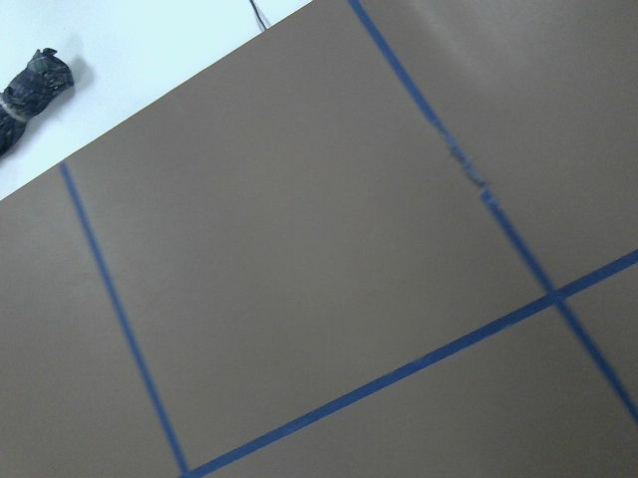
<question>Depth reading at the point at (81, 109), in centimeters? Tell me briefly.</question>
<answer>68.2 centimetres or so.</answer>
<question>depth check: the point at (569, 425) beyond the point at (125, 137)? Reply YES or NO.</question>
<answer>NO</answer>
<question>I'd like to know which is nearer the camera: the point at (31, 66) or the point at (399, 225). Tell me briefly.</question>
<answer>Pretty sure it's the point at (399, 225).</answer>
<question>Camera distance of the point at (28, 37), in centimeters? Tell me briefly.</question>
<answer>The point at (28, 37) sits about 73.6 centimetres away.</answer>
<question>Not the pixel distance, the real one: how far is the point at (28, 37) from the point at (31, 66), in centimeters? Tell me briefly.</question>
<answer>Straight line: 11.0 centimetres.</answer>
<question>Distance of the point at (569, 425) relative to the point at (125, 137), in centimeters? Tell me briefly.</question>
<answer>Around 53.5 centimetres, point to point.</answer>
